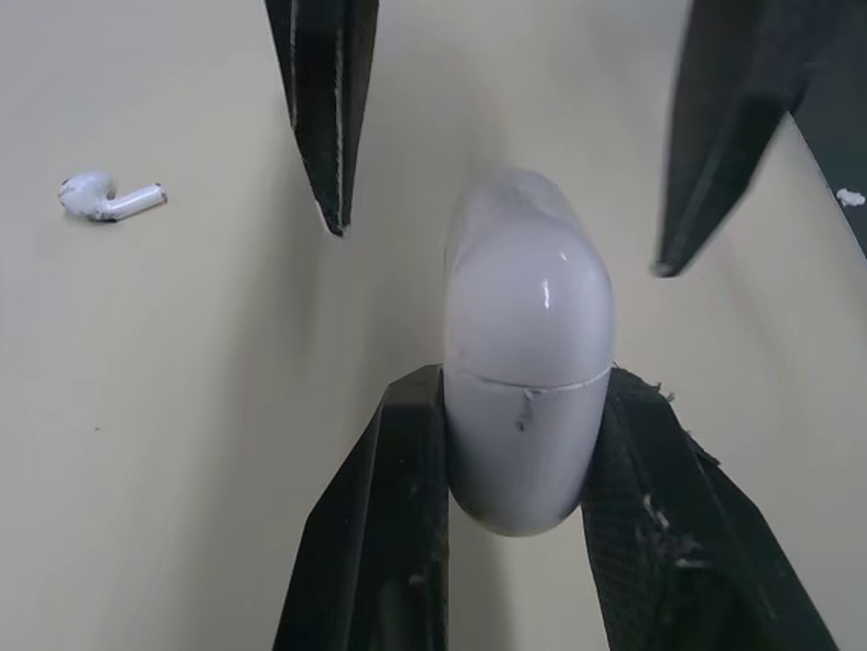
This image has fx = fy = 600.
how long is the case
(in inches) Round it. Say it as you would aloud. two inches
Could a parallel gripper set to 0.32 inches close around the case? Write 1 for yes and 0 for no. 0
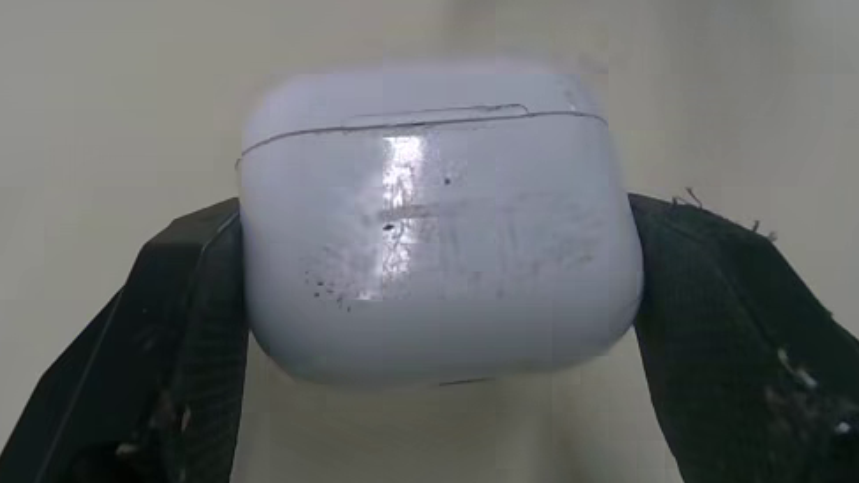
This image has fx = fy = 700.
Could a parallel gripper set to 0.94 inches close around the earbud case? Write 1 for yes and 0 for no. 0
